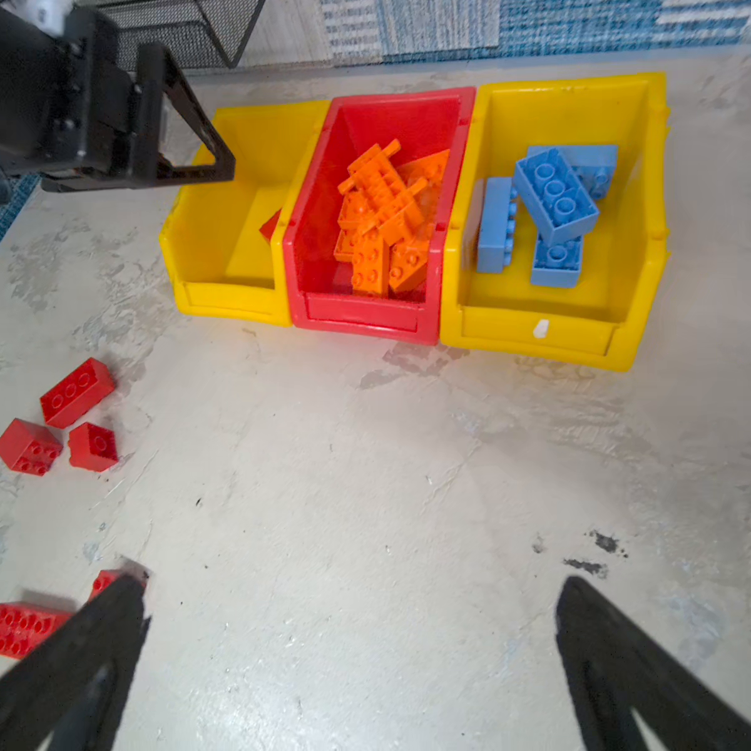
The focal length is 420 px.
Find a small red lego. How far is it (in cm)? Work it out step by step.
Location: (87, 384)
Edges: (44, 420), (107, 369)
Size in the image = √((107 − 44)² + (420 − 369)²) = 81 px
Actual size ≈ 7.4 cm
Depth = focal length × actual size / size in the image = 420 × 7.4 / 81 = 38.4 cm
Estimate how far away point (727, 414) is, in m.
0.264
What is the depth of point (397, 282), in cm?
34.1
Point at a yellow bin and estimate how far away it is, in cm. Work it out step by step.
Location: (584, 324)
Edges: (540, 356), (582, 80)
Size in the image = √((582 − 540)² + (356 − 80)²) = 279 px
Actual size ≈ 18.1 cm
Depth = focal length × actual size / size in the image = 420 × 18.1 / 279 = 27.2 cm
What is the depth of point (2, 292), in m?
0.531
